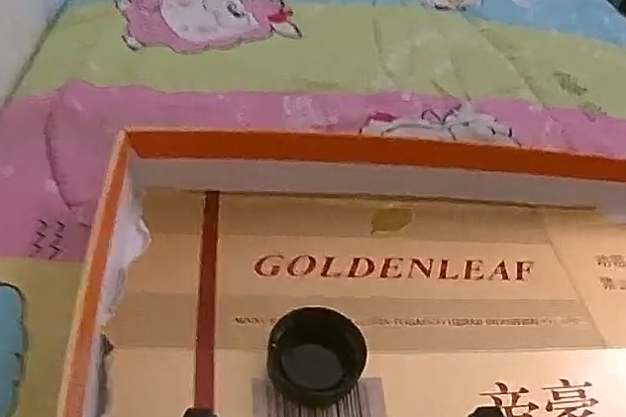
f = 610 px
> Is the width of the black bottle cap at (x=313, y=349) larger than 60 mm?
no
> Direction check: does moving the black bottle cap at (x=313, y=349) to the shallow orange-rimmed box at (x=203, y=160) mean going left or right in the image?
left
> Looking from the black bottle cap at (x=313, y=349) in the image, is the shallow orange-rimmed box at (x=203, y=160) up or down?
up
